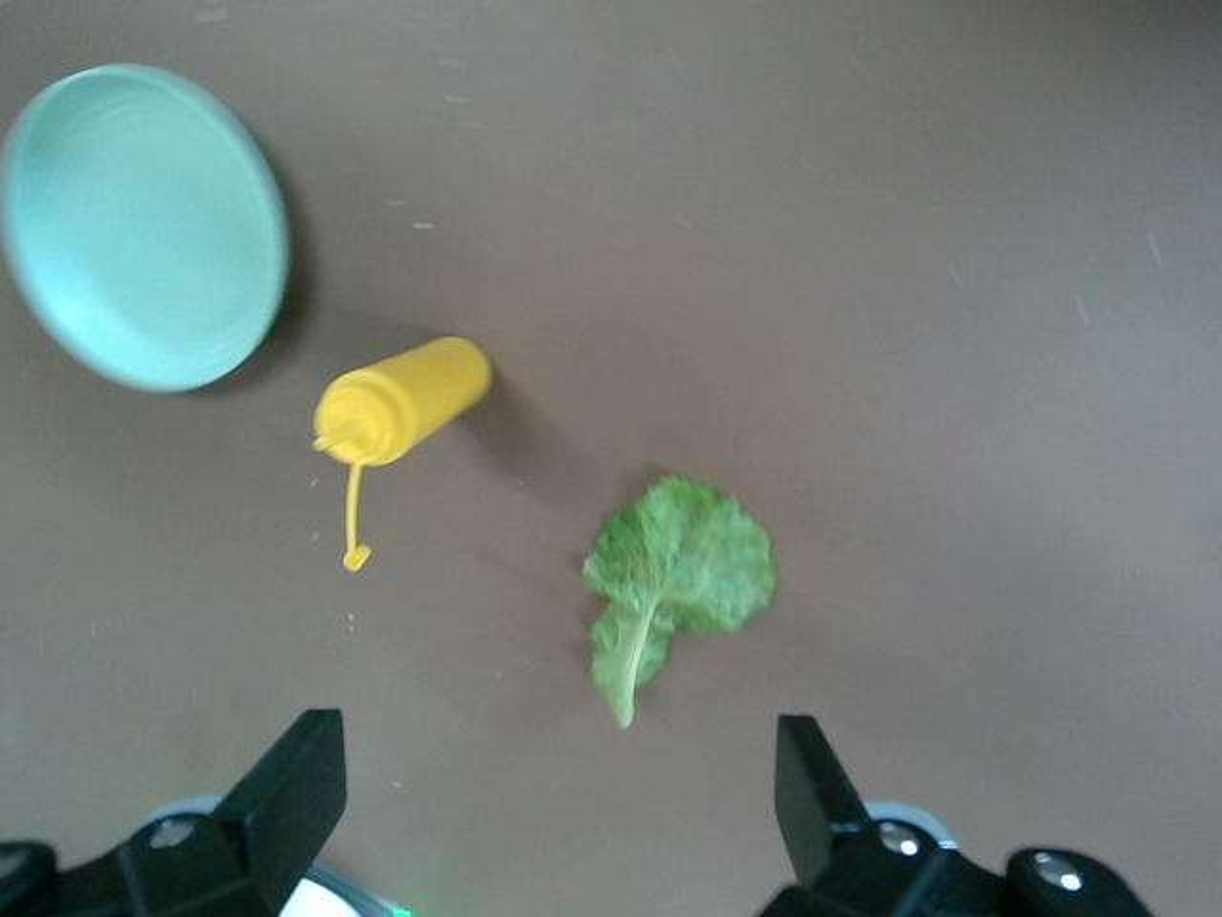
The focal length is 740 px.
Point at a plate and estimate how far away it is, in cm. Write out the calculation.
Pixel: (146, 228)
Edges: (144, 65), (144, 388)
Size in the image = 388 - 65 = 323 px
Real size: about 20.4 cm
Distance = focal length * real size / size in the image = 740 * 20.4 / 323 = 46.7 cm
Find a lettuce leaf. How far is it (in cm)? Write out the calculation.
Pixel: (680, 562)
Edges: (594, 644), (746, 514)
Size in the image = sqrt((746 - 594)^2 + (644 - 514)^2) = 200 px
Real size: about 13.9 cm
Distance = focal length * real size / size in the image = 740 * 13.9 / 200 = 51.4 cm
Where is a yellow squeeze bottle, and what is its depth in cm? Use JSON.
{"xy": [379, 409], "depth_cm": 35.3}
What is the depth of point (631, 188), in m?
0.441
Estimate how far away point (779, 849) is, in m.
0.555
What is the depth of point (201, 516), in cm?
56.2
